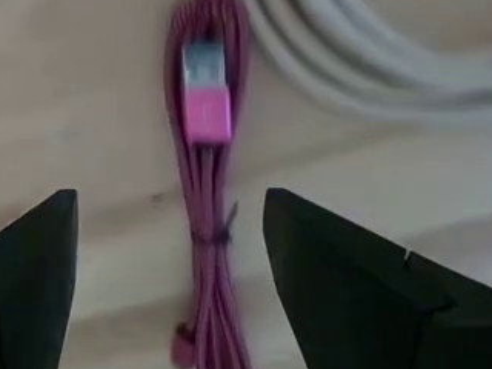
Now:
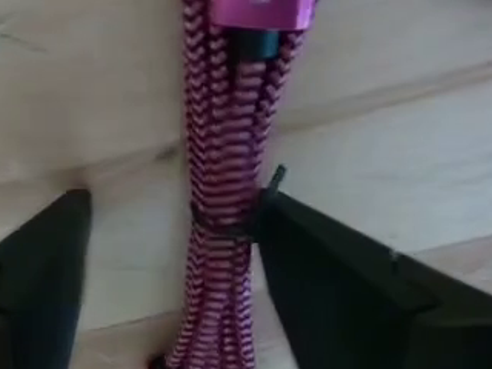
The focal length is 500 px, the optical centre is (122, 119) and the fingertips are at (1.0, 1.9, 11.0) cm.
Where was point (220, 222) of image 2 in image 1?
[203, 237]
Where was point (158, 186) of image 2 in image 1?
[160, 215]
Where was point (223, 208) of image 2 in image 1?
[203, 229]
